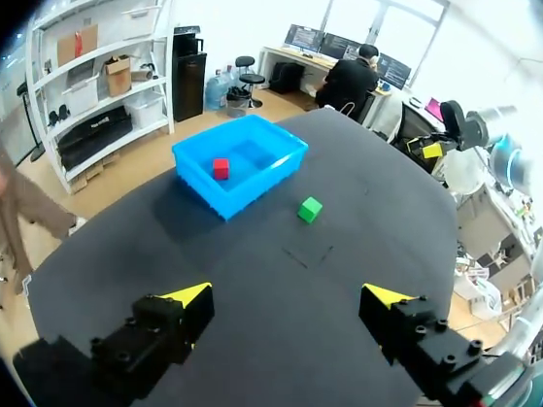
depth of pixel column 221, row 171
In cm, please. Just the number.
38.1
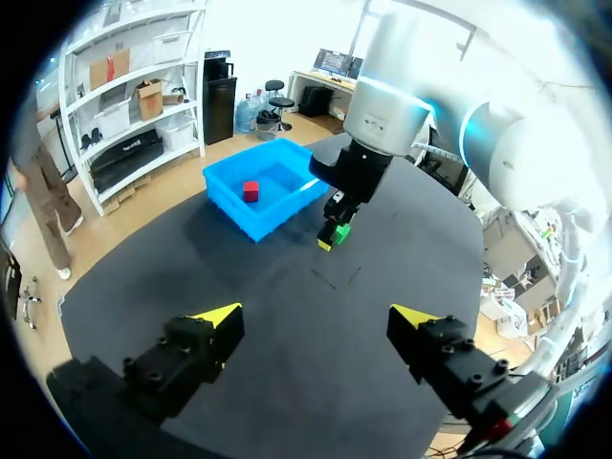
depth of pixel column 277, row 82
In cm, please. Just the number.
182.5
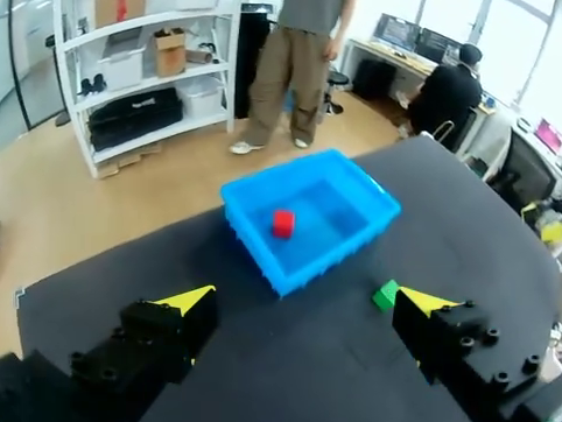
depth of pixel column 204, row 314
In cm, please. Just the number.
9.9
